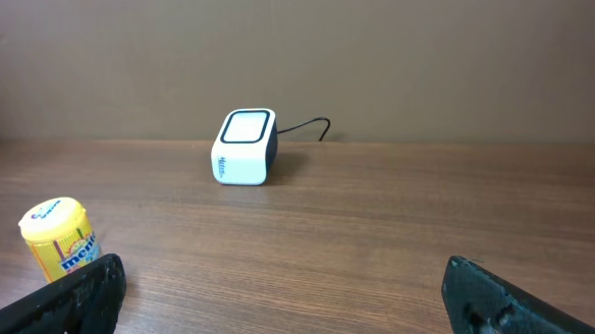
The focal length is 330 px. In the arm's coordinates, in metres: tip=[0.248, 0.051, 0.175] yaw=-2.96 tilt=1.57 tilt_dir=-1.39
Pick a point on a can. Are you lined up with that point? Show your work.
Can: pixel (57, 232)
Spot straight below the gripper: below the image
Error right in the image ≈ -0.233 m
Error up in the image ≈ 0.183 m
Image right, in the arm's axes = (cos(yaw), sin(yaw)) = (cos(-2.96), sin(-2.96)) = (-0.984, -0.181)
Image up, in the arm's axes = (-sin(yaw), cos(yaw)) = (0.181, -0.984)
Move = error right * image right + error up * image up = -0.233 * (-0.984, -0.181) + 0.183 * (0.181, -0.984) = (0.262, -0.138) m
Target = tip + move = (0.248, 0.051) + (0.262, -0.138) = (0.510, -0.087) m
Distance to move = sqrt(0.262^2 + (-0.138)^2) = 0.296 m
Lined up (within 0.02 m)? 0.296 >= 0.02, so no
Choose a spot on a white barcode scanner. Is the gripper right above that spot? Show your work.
White barcode scanner: pixel (245, 147)
Spot straight below the gripper: below the image
Error right in the image ≈ -0.074 m
Error up in the image ≈ 0.392 m
Image right, in the arm's axes = (cos(yaw), sin(yaw)) = (cos(-2.96), sin(-2.96)) = (-0.984, -0.181)
Image up, in the arm's axes = (-sin(yaw), cos(yaw)) = (0.181, -0.984)
Move = error right * image right + error up * image up = -0.074 * (-0.984, -0.181) + 0.392 * (0.181, -0.984) = (0.144, -0.372) m
Target = tip + move = (0.248, 0.051) + (0.144, -0.372) = (0.392, -0.321) m
Distance to move = sqrt(0.144^2 + (-0.372)^2) = 0.399 m
Lined up (within 0.02 m)? 0.399 >= 0.02, so no
